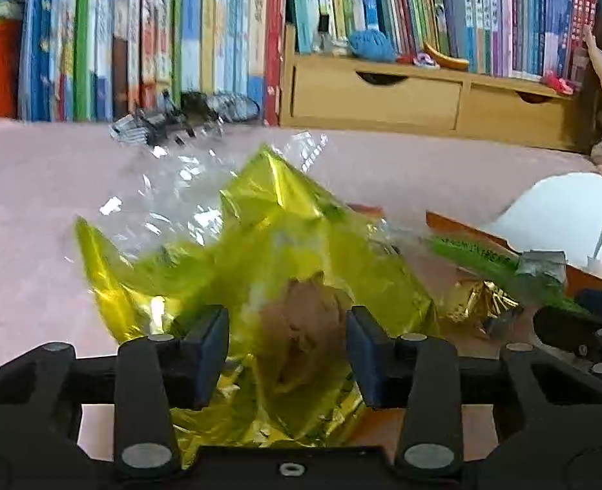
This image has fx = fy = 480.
[request] Is the crumpled gold foil wrapper at (281, 206) further away from the camera than point (436, 33)? (Y/N)
[reply] N.
[request] Is point (588, 236) nearer the camera than point (359, 149), or is it the reverse?
[reply] Point (588, 236).
[request] What is the true 3D distance from the crumpled gold foil wrapper at (281, 206) to point (140, 382)?
[reply] Roughly 5.8 in.
[request] Kindly provide the distance between point (436, 33) and point (588, 236).
[reply] Roughly 17.0 in.
[request] is point (122, 20) further away than 10 in from cam
(Y/N)
[reply] Y.
[request] How far away from the viewer does point (555, 10) sit?
[reply] Roughly 24.1 in.
